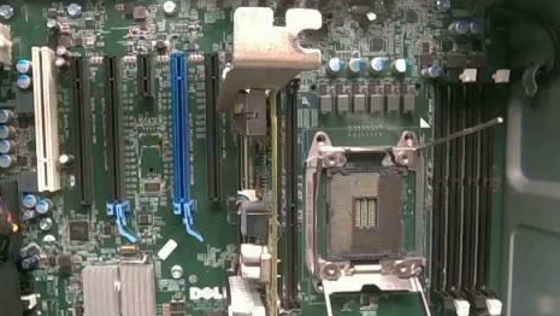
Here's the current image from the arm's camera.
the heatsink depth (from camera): 0.299 m
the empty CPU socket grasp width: 0.050 m
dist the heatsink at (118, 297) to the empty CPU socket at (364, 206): 0.166 m
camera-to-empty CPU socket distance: 0.302 m
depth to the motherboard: 0.302 m
